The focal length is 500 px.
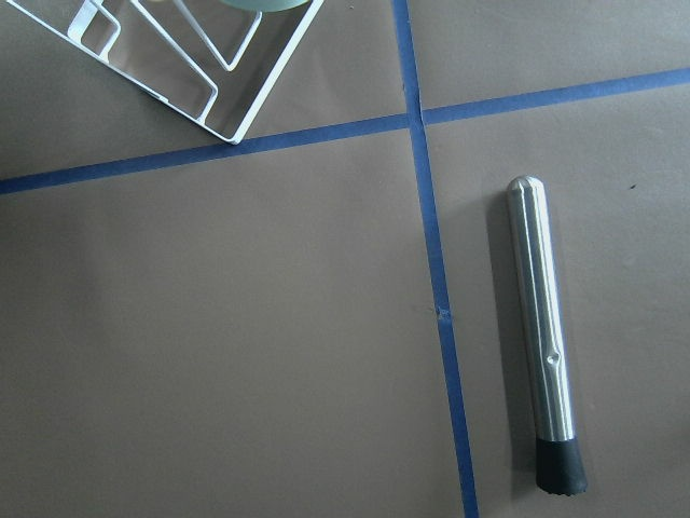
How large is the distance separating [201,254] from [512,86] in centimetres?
23.8

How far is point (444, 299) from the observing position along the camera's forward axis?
1.127 ft

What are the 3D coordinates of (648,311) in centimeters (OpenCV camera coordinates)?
(20.5, 3.4, 33.9)

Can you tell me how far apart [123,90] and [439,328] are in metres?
0.270

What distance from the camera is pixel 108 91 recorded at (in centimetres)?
34.2

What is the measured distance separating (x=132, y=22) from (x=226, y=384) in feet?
0.837

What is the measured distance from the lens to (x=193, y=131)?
0.341m

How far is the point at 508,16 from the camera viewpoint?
32.9 centimetres

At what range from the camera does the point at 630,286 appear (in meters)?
0.338

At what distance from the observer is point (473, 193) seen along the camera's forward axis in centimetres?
33.8

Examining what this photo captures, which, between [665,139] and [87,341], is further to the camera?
[87,341]

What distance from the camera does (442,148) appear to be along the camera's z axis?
337 mm

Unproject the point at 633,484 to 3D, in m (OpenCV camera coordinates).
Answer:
(0.200, 0.155, 0.347)

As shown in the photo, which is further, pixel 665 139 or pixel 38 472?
pixel 38 472

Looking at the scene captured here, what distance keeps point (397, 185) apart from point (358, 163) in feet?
0.099

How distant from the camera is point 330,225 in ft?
1.125

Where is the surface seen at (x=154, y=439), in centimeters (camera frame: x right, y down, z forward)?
(-13.6, 12.7, 35.7)

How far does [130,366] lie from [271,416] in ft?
0.345

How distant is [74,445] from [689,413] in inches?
17.02

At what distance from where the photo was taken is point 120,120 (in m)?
0.343
